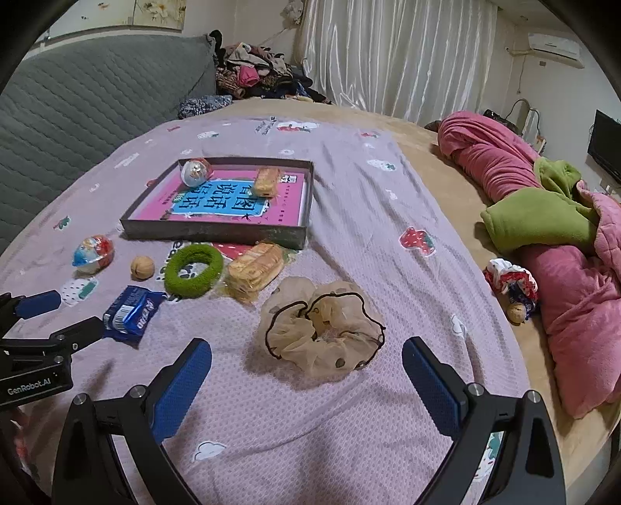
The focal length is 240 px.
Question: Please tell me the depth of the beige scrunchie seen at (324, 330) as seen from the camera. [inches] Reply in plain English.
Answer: Close to 8.0 inches.

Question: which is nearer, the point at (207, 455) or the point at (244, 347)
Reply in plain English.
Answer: The point at (207, 455), by the look of it.

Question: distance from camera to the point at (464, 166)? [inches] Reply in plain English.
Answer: Somewhere near 26.3 inches.

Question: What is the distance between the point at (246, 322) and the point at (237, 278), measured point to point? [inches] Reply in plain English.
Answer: It comes to 1.8 inches.

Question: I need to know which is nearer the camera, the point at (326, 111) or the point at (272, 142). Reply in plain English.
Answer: That's the point at (272, 142).

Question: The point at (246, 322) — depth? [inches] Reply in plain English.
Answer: Around 8.8 inches.

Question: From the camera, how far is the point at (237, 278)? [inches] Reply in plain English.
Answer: Somewhere near 9.2 inches.

